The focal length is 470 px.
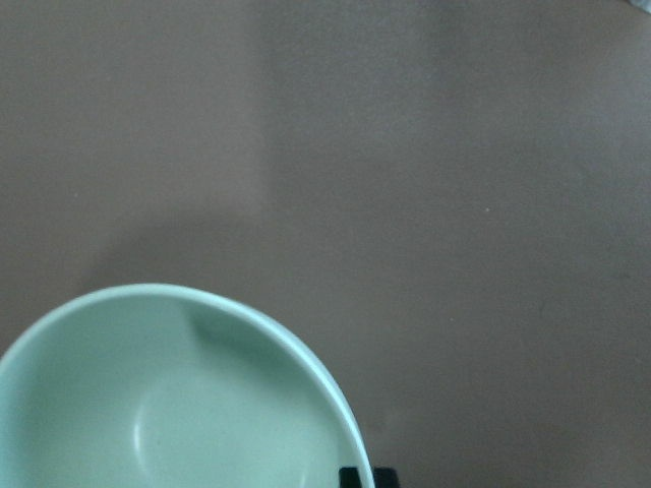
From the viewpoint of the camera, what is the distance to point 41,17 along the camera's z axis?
213mm

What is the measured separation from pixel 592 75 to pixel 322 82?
10.7 centimetres

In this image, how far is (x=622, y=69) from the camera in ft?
0.601

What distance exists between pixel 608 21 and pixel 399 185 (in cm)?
10.3

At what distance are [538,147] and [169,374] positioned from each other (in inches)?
6.81

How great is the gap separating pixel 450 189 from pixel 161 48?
0.139m

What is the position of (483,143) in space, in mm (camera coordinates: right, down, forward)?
(63, -40, 190)

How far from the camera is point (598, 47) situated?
7.25 inches

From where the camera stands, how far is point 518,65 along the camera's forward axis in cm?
18.8

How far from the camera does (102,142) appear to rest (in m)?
0.210

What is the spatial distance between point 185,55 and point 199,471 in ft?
0.573

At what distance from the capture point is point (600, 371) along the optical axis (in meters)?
0.185

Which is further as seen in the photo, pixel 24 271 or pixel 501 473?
pixel 24 271

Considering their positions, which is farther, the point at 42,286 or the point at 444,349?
the point at 42,286

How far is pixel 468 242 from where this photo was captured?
0.191 m

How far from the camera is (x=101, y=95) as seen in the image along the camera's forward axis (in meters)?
0.210

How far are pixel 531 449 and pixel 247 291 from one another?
0.132 metres

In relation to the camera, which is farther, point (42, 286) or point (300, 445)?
point (42, 286)

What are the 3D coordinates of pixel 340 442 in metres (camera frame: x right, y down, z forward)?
(0.005, 0.079, 0.184)

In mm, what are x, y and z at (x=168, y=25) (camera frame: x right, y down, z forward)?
(-69, -95, 206)

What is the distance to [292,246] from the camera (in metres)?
0.199
